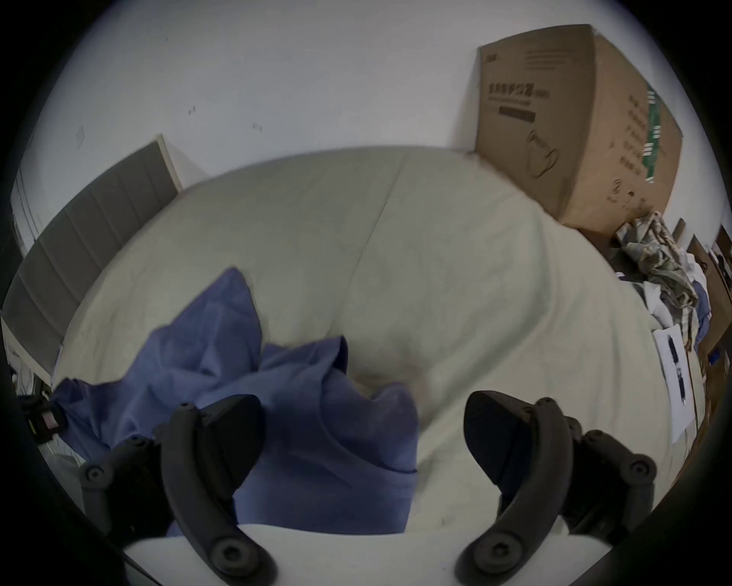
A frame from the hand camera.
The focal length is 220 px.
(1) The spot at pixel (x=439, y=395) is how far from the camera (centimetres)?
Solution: 16.2 centimetres.
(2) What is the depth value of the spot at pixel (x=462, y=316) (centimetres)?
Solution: Somewhere near 21.1 centimetres.
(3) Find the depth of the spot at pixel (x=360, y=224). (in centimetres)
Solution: That's 33.7 centimetres.
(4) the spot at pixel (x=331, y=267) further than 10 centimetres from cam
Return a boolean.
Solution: True
